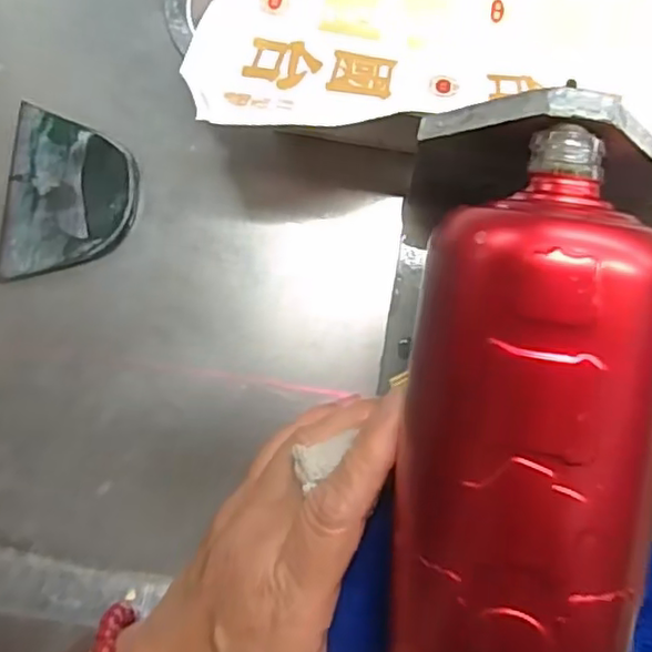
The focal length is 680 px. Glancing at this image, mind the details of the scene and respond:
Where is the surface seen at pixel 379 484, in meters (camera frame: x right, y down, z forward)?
(0.019, 0.051, 0.237)

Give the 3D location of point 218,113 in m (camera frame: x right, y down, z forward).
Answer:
(-0.040, -0.082, 0.260)

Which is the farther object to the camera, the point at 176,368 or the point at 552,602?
the point at 176,368

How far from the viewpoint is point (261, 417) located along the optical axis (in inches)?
13.04

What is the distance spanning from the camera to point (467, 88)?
0.269 m

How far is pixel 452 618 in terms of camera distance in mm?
217

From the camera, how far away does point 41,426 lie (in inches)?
13.23

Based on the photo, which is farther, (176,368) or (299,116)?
(176,368)

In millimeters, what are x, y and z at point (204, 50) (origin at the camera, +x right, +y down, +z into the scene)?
(-48, -112, 274)

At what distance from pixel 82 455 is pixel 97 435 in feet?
0.033

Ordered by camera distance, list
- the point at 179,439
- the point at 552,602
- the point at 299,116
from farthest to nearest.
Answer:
the point at 179,439 → the point at 299,116 → the point at 552,602

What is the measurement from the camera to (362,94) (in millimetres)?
264

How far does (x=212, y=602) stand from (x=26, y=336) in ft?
0.514

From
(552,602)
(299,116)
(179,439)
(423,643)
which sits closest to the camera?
(552,602)

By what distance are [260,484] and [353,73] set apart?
0.543 ft

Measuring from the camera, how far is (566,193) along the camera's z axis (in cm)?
20.9

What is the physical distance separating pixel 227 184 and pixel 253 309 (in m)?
0.063

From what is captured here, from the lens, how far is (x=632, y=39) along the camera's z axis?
0.924 feet

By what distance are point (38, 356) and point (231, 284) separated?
91mm

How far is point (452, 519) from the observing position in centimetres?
21.3

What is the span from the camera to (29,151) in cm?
34.3

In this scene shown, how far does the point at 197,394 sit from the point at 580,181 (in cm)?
20.3

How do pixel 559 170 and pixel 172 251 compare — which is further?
pixel 172 251
